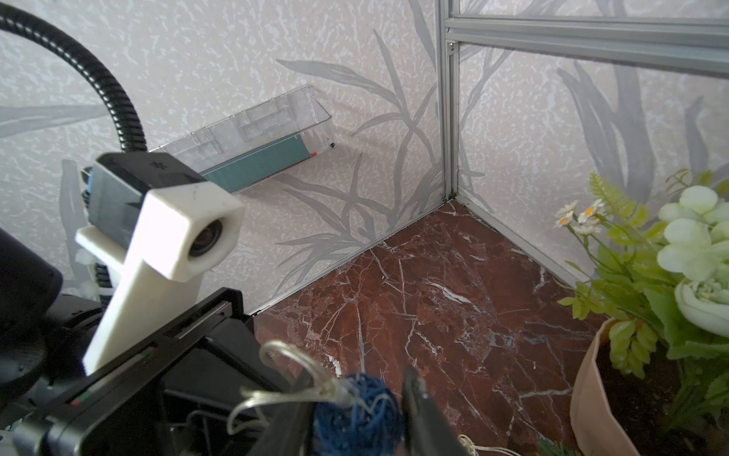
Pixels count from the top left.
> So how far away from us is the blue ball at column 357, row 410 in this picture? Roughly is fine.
8cm
